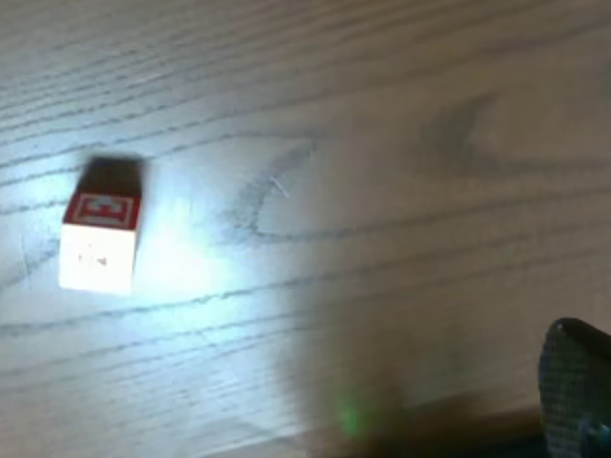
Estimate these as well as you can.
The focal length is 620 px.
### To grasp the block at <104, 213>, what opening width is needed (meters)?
about 0.029 meters

